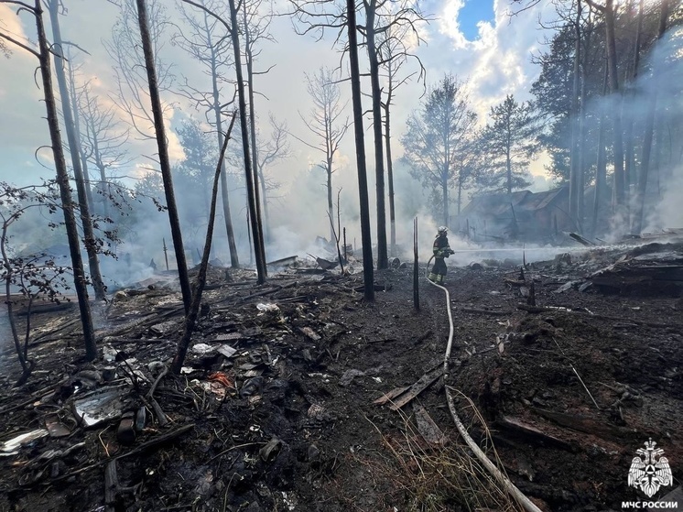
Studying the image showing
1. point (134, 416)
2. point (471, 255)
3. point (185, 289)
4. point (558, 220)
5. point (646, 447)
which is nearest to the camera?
point (646, 447)

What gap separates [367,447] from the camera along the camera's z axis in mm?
3447

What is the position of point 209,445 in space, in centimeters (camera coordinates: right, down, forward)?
(-141, 202, 302)

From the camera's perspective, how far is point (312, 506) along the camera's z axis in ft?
9.04

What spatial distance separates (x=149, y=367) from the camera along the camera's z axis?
4430mm

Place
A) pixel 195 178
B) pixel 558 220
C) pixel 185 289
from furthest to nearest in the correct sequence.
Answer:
pixel 195 178 > pixel 558 220 > pixel 185 289

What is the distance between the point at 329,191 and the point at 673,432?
75.9ft

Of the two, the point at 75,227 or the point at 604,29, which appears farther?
the point at 604,29

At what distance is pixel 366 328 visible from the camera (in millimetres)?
6727

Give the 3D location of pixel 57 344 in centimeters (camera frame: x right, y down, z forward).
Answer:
(-649, 203, 648)

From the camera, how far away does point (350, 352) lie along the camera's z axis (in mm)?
5676

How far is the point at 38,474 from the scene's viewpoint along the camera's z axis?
257 centimetres

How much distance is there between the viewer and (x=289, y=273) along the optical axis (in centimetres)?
1382

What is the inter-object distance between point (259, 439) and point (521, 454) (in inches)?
110

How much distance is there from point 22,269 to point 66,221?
99cm

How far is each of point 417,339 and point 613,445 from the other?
136 inches

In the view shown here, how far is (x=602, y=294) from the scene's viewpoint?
23.6ft

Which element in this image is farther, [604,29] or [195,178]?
[195,178]

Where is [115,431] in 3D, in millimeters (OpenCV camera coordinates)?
(-2405, 1874, 3021)

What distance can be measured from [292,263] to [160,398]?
42.5 ft

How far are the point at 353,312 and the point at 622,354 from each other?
16.9ft

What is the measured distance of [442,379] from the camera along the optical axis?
14.4 ft
